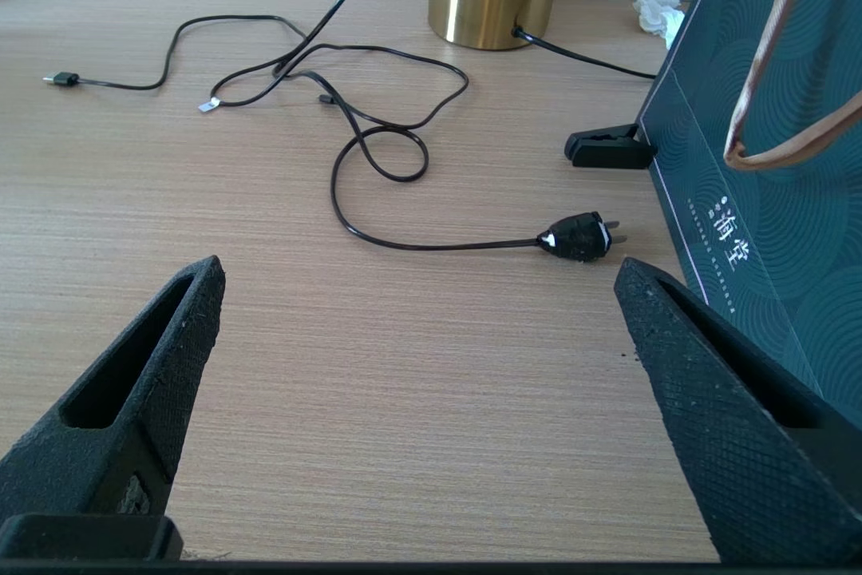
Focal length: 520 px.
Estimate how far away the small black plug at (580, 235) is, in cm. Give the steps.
Real span ≈ 3.1 cm
Endpoints: (574, 216), (589, 260)
Span in pixels = √((589 − 574)² + (260 − 216)²) = 46 px
Depth = focal length × real span / span in pixels = 520 × 3.1 / 46 = 35.0 cm
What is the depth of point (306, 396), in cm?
28.8
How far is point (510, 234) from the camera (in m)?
0.359
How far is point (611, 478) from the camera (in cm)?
26.4
